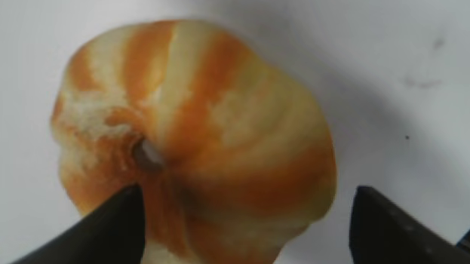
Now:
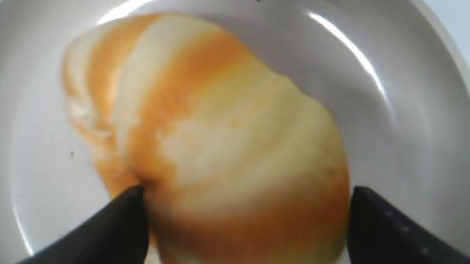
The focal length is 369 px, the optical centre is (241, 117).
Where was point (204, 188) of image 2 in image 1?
moved
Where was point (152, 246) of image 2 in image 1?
moved
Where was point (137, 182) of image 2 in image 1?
moved
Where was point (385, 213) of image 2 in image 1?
on the gripper
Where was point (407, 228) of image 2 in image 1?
on the gripper
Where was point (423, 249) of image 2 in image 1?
on the gripper
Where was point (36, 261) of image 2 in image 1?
on the gripper
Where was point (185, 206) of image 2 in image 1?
moved
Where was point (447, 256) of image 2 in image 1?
on the gripper
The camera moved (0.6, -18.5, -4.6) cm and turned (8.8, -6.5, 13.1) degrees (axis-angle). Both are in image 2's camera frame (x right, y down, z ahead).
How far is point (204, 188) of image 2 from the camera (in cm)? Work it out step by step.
Same point in image 1: it moved, so can't triangulate
Estimated depth ≈ 10.0 cm
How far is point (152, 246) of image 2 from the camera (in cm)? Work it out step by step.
Same point in image 1: it moved, so can't triangulate
Estimated depth ≈ 11.9 cm
